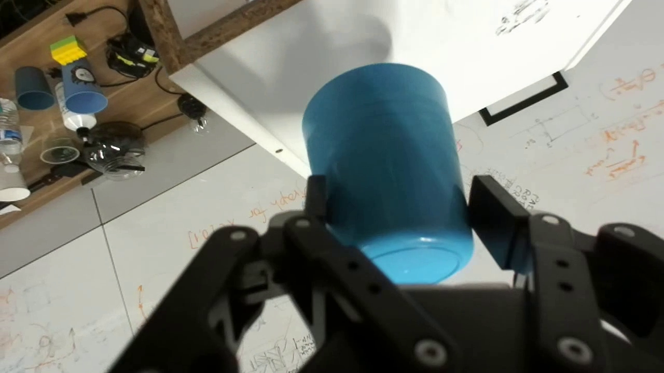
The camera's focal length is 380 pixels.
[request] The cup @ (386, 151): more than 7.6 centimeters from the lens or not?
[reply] Yes
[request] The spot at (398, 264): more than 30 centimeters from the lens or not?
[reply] No
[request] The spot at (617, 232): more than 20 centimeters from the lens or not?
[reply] No
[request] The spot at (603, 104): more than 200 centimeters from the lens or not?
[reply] No
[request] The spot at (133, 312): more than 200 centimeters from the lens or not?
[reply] No
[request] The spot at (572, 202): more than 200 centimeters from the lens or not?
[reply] No
